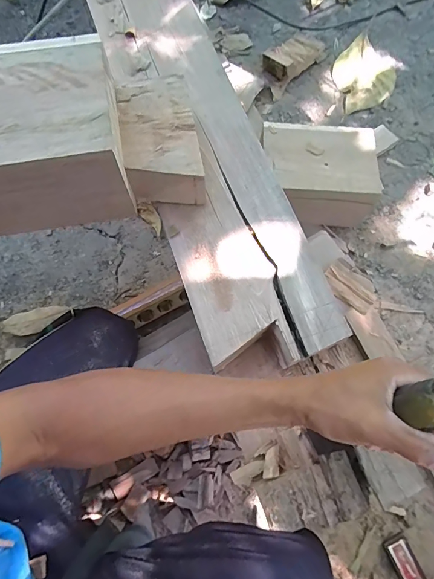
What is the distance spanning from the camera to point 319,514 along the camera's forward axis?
1.378 feet

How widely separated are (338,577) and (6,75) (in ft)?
2.907

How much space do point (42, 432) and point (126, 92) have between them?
1.392ft

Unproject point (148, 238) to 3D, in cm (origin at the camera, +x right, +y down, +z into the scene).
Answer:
(-16.2, -12.1, 87.1)

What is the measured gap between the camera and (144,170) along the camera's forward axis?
0.455m

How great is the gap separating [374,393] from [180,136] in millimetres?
370

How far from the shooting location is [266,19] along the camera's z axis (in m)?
1.119

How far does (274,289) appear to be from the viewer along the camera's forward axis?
47.3 centimetres

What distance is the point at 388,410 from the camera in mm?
272

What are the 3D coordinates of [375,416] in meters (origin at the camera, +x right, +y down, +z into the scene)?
(0.117, 0.094, 0.272)

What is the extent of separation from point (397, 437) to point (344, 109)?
0.987 meters

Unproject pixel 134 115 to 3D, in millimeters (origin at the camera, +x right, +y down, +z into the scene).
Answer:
(-107, -226, 479)

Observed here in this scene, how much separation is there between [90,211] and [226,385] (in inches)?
11.57

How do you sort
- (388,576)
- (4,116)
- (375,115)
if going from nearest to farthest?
(4,116)
(388,576)
(375,115)

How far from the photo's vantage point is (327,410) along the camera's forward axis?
0.291 metres

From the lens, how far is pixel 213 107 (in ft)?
1.890

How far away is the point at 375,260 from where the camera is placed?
33.41 inches

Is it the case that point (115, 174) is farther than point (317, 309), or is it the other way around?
point (317, 309)

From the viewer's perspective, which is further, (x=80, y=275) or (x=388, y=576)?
(x=80, y=275)

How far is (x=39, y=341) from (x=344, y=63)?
1.089 metres

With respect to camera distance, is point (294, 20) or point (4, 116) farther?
point (294, 20)

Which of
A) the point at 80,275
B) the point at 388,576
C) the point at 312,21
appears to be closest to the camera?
the point at 388,576

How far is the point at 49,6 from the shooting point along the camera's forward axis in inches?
27.45
